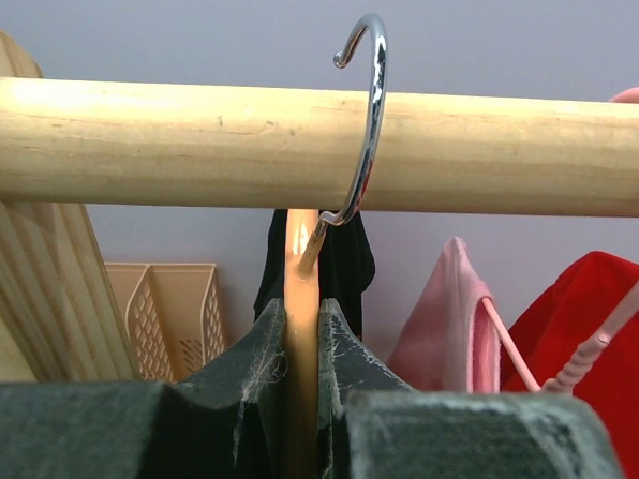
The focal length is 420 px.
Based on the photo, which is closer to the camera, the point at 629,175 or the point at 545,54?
the point at 629,175

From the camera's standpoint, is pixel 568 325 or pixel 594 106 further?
pixel 568 325

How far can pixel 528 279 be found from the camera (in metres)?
0.56

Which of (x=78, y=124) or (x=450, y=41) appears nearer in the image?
(x=78, y=124)

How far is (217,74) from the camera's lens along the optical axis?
40.8cm

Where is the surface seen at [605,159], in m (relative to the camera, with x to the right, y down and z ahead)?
(0.064, -0.018, 0.091)

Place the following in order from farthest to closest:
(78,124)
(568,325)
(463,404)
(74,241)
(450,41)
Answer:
(450,41)
(568,325)
(74,241)
(78,124)
(463,404)

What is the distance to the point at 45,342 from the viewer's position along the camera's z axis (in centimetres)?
11.4

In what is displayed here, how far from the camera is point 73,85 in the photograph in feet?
0.29

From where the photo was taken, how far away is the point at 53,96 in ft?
0.28

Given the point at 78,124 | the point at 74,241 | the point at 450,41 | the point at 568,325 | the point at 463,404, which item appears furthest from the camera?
the point at 450,41

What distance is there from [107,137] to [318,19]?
1.145 feet

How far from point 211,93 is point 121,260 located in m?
0.50

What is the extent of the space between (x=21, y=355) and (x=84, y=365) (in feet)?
0.10

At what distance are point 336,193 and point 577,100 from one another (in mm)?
445

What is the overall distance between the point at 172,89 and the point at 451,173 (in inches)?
2.49

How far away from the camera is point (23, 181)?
0.290 feet

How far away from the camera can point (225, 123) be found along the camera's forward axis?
86 mm

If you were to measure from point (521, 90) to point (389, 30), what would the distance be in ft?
0.49

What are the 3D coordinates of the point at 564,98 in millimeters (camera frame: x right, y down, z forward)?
(254, -146, 421)

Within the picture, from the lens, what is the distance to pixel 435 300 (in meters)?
0.37

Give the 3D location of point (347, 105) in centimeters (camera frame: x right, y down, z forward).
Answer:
(0.6, -2.9, 8.9)

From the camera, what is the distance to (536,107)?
9.3cm
